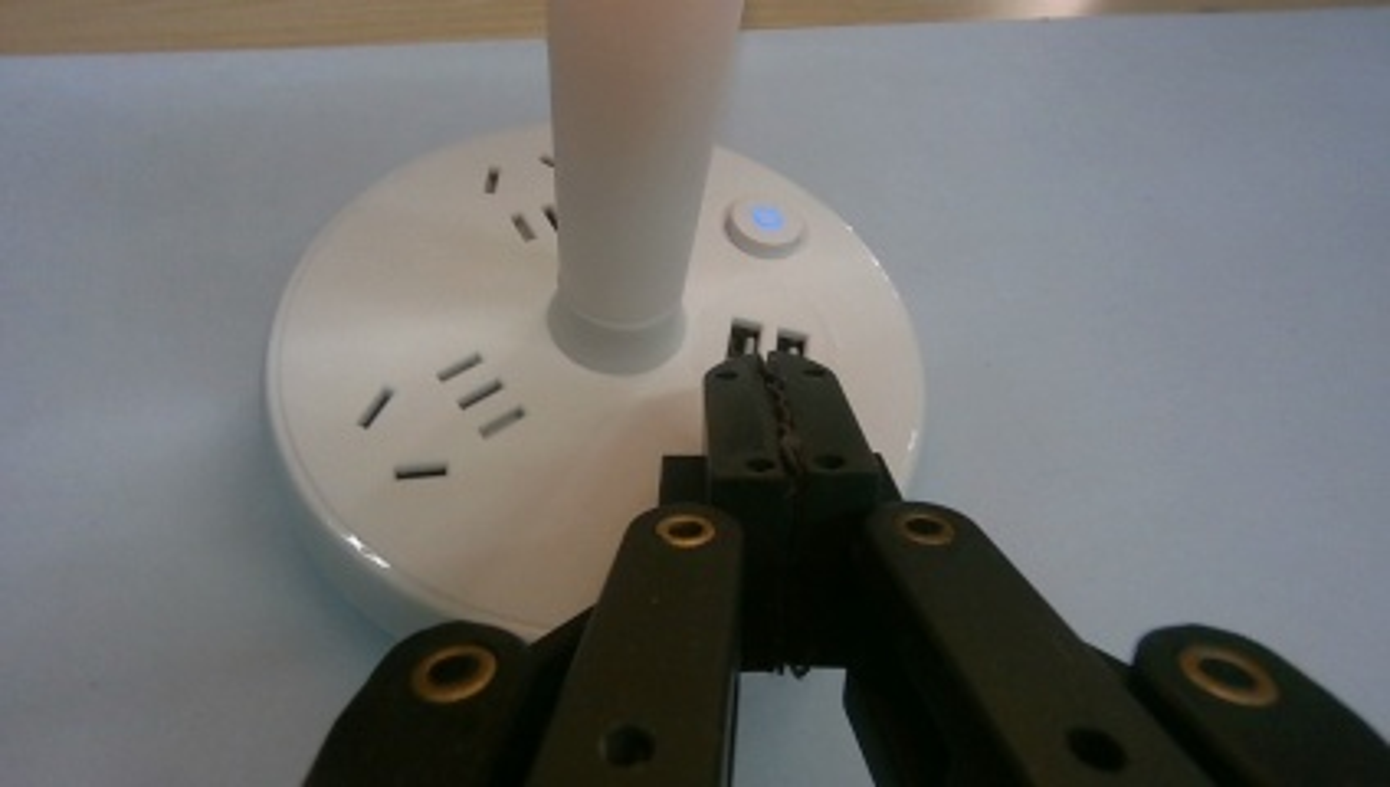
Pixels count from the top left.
the button - width:
1.6 cm
